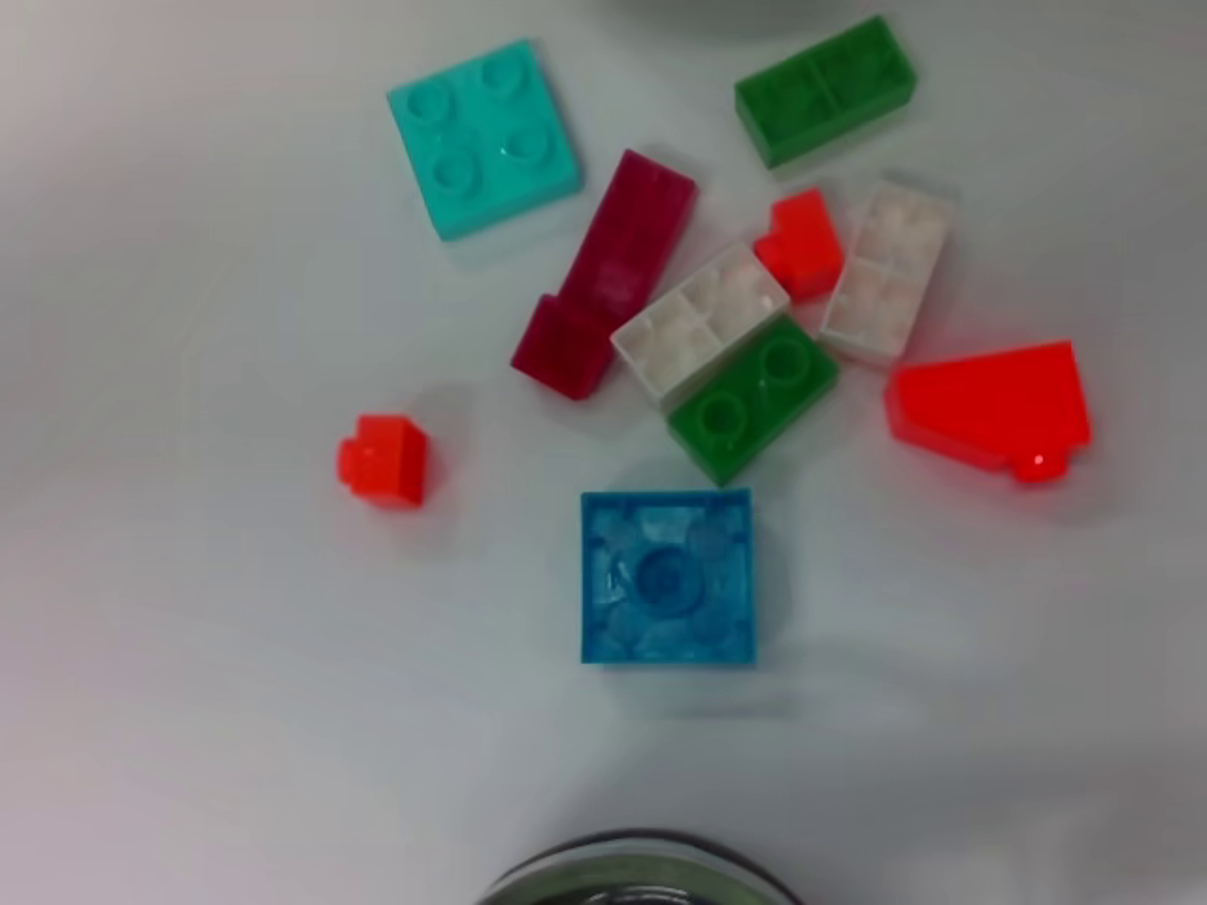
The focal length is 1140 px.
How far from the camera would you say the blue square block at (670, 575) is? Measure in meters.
0.209m

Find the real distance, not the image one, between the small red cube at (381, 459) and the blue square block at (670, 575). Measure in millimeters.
58mm

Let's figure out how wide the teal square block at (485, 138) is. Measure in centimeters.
3.2cm

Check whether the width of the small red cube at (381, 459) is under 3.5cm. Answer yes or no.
Yes

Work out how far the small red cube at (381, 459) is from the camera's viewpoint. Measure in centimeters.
21.4cm

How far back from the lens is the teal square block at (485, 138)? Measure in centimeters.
23.1cm

